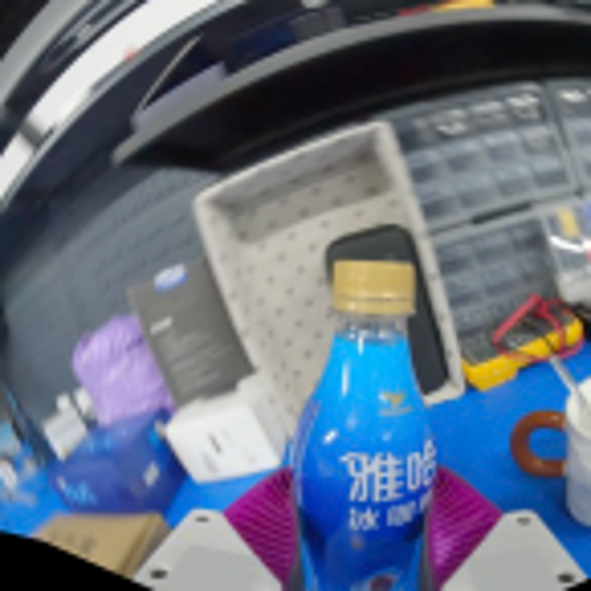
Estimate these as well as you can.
What's the depth to the blue drink bottle @ (364,438)? Reply in plain English.
It's 9.3 cm away.
Distance, the spot at (417,430) to the blue drink bottle @ (364,438)? Reply in plain English.
Estimated: 1.7 cm.
depth of the white slatted rack @ (311,242)
Reply in plain English.
I'd say 48.3 cm.
depth of the spot at (328,148)
Reply in plain English.
It's 39.1 cm away.
Relative to the spot at (556,421), how far back does the spot at (580,291) sit? Reply in plain English.
About 17.8 cm further away.
What's the z-distance of the spot at (462,413) from the camera? Reply in plain English.
I'd say 36.5 cm.
depth from camera for the spot at (417,430)
Reply in plain English.
Approximately 9.6 cm.
